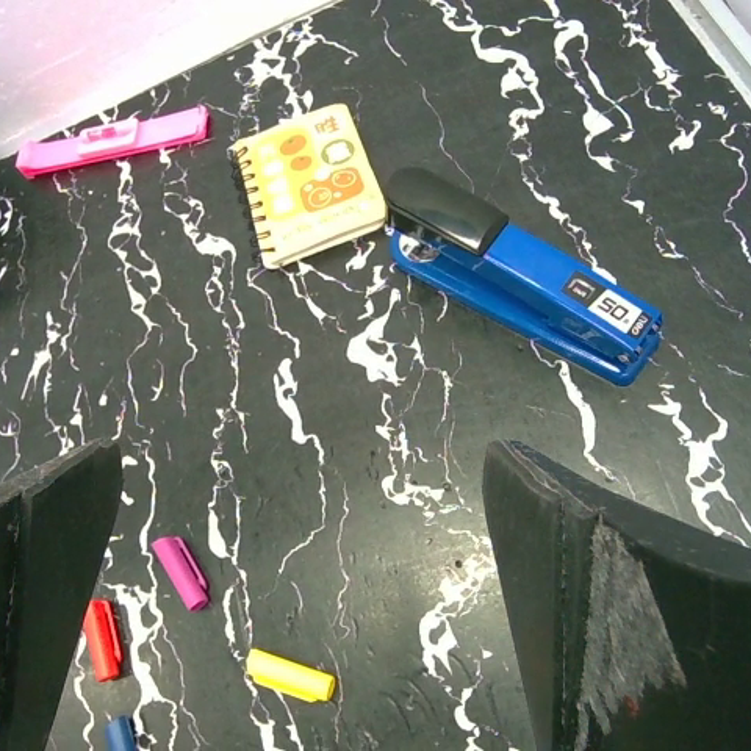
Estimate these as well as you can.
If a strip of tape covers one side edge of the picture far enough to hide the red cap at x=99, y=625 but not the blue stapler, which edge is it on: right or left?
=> left
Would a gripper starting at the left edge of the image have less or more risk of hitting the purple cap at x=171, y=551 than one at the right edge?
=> more
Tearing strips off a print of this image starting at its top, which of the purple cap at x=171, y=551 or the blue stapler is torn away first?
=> the blue stapler
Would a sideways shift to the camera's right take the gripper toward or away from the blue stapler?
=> toward
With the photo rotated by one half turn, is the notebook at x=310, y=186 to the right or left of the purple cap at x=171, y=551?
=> left
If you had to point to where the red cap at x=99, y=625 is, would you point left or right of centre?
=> left
